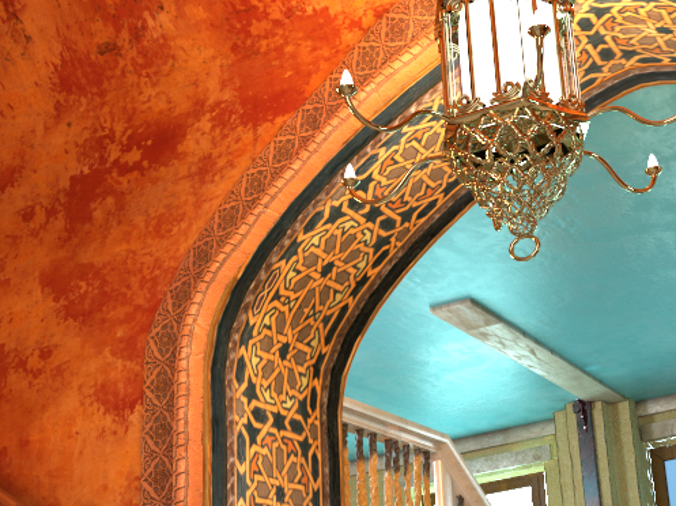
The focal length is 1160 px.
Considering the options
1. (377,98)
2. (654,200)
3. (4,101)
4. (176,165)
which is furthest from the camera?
(654,200)

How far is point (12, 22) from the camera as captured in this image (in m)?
6.22

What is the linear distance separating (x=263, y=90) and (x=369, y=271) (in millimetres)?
1075

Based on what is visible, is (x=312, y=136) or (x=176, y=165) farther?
(x=176, y=165)

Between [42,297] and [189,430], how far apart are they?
1.21m

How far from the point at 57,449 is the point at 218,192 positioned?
1340 mm

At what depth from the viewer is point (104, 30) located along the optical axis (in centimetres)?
603

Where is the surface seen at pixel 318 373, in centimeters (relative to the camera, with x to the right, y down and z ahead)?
(-7, 62, 608)

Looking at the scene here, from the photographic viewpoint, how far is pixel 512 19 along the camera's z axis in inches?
145

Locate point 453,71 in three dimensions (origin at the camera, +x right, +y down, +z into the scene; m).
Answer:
(0.36, -0.58, 3.73)

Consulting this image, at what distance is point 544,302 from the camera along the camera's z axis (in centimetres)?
907

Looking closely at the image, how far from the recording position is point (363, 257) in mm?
5990

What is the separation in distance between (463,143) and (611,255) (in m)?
4.69

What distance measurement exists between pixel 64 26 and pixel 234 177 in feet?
4.07

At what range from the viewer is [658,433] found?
468 inches

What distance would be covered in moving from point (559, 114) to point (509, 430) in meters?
9.63

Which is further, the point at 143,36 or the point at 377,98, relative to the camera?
the point at 143,36

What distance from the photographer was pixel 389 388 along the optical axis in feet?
36.3

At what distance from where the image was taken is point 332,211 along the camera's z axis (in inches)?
222

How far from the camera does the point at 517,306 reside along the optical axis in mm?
9124

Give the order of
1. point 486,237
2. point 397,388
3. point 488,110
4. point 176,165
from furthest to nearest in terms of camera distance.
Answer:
point 397,388
point 486,237
point 176,165
point 488,110

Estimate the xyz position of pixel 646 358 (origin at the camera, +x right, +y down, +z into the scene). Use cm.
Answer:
(290, 99, 1065)

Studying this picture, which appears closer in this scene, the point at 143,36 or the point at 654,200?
the point at 143,36
